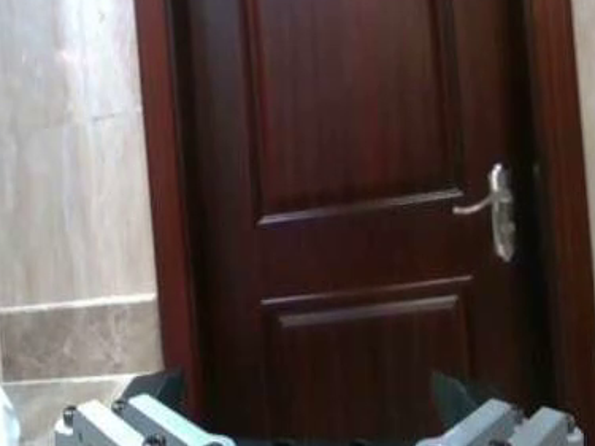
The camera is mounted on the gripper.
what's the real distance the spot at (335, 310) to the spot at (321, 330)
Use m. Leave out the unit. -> 0.045
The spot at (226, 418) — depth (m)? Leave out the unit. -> 1.133
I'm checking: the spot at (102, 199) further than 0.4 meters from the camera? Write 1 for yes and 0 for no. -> 1
